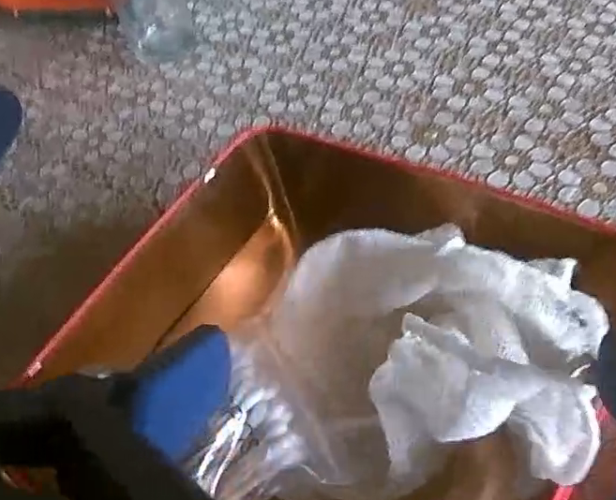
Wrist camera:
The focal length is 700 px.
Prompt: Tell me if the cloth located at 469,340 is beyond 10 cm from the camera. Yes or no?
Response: yes

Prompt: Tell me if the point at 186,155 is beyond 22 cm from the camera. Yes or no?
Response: yes

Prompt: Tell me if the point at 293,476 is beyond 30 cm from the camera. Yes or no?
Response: no

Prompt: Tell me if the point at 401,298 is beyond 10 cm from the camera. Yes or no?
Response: yes

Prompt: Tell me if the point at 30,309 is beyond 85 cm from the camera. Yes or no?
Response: no

